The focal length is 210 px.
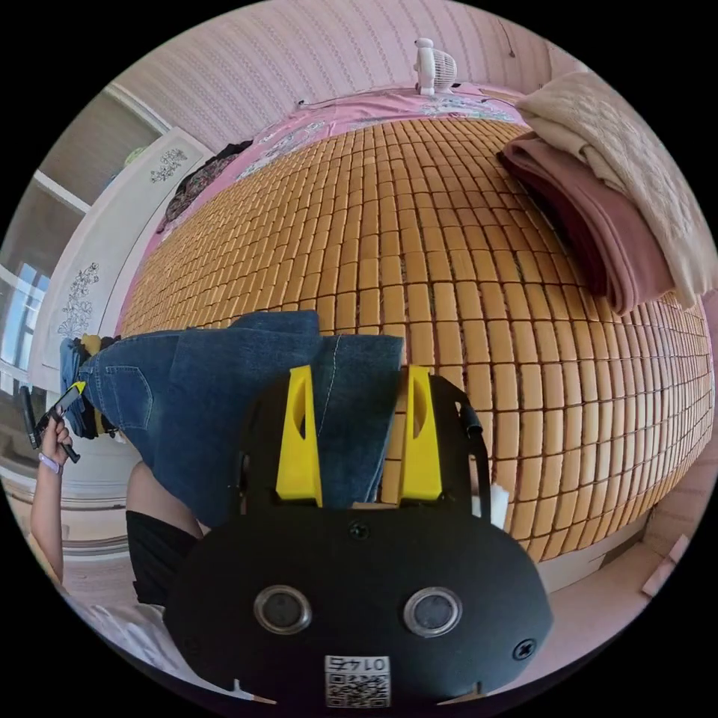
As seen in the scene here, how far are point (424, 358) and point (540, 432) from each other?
0.419 ft

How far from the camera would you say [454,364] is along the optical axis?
174 millimetres

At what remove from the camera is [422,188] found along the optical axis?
0.757 feet

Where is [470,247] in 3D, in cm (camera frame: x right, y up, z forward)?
(12.0, 13.1, 19.1)

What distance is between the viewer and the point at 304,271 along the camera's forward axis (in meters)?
0.25

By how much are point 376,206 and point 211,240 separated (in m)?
0.43

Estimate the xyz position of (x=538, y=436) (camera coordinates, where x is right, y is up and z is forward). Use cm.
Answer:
(15.6, -6.1, 13.8)

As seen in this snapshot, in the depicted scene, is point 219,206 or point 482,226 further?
point 219,206

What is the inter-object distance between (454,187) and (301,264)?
0.822ft

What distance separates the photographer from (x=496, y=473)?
0.472 feet

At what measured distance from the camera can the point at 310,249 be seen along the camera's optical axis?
0.864 ft

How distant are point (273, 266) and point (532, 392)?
35.6 cm

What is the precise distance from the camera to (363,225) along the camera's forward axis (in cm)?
24.0

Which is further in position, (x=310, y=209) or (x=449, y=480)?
(x=310, y=209)

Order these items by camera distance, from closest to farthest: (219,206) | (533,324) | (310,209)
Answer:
(533,324) → (310,209) → (219,206)

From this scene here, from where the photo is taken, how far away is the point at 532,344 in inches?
6.10

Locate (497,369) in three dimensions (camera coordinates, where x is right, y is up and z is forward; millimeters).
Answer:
(120, -2, 161)

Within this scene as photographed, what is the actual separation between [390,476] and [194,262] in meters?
0.60

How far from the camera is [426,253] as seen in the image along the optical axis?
0.20 metres

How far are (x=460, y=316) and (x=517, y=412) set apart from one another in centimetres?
10.1

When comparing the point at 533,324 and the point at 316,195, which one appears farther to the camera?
the point at 316,195

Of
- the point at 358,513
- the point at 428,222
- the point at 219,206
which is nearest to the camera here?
the point at 358,513

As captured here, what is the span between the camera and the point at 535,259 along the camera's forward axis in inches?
6.53
